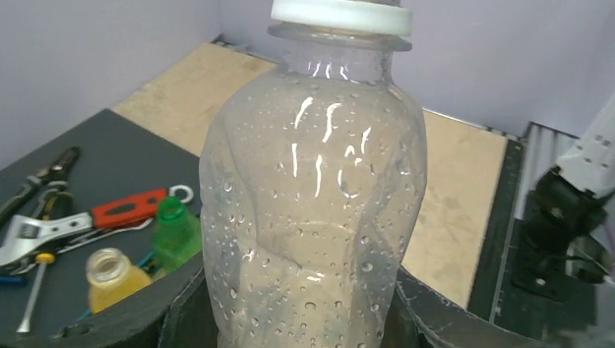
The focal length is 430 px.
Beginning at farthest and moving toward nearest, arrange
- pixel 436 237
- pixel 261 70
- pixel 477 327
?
1. pixel 261 70
2. pixel 436 237
3. pixel 477 327

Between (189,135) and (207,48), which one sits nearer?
(189,135)

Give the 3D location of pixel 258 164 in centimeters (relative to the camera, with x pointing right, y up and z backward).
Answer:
(-1.0, 0.2, -8.8)

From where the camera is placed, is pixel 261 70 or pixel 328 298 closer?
pixel 328 298

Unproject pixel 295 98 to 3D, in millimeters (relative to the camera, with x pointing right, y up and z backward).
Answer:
(-2, 15, -87)

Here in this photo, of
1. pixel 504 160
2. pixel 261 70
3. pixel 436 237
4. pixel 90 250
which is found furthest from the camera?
pixel 261 70

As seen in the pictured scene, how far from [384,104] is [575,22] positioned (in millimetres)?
768

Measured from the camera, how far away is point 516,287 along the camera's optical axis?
1.891 ft

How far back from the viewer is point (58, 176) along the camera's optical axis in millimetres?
620

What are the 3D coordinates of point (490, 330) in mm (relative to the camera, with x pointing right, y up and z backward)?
(32, -27, -72)

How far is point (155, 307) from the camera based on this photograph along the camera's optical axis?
0.085 metres

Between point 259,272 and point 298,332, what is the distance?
0.015 meters

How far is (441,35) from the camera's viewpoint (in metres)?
0.801

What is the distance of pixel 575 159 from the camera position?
20.10 inches

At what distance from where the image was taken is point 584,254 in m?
0.591

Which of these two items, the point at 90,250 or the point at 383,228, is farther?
the point at 90,250

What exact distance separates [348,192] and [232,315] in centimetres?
3.9

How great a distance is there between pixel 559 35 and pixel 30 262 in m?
0.857

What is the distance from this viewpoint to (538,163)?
2.472ft

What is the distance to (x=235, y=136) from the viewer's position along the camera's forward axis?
91 millimetres

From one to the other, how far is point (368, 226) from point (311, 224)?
0.012 metres

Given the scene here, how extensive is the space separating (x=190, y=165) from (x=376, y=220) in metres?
0.603

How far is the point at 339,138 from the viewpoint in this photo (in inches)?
3.35
